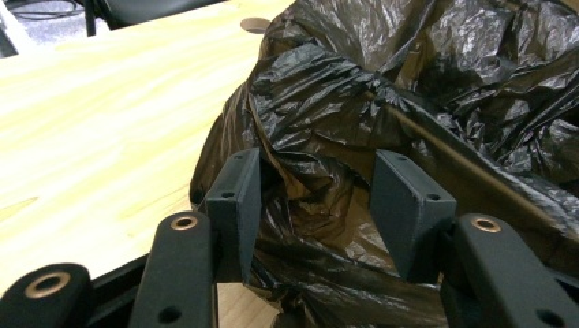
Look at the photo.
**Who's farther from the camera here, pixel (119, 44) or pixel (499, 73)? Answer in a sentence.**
Pixel (119, 44) sits farther back.

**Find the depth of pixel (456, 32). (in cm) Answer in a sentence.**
Its depth is about 15.5 centimetres.

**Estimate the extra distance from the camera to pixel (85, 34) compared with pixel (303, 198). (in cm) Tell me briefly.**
127.1 centimetres more distance.

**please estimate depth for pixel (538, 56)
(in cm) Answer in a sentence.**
It's 15.1 centimetres away.

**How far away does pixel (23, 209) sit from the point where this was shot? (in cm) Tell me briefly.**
Roughly 20.9 centimetres from the viewpoint.

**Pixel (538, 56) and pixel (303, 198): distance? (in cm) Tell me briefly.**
About 14.2 centimetres, straight-line.

